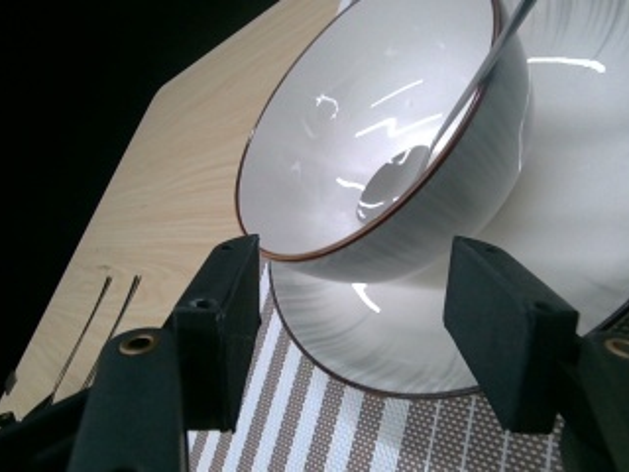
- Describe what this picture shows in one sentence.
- A robot gripper's dark fingers are in front of a tilted white bowl with a metal spoon in it, resting on other white dishes on a striped mat on a wooden table.
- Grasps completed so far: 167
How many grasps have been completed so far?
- So far, 167 grasps have been completed.
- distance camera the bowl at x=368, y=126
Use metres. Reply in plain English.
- From where the picture was taken, the bowl at x=368, y=126 is about 0.191 m away.
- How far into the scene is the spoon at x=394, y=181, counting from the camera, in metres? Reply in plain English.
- The distance from the camera to the spoon at x=394, y=181 is 0.184 m.
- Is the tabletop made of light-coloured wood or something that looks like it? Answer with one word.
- Yes
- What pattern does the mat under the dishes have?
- The mat has white and greyish-brown stripes.
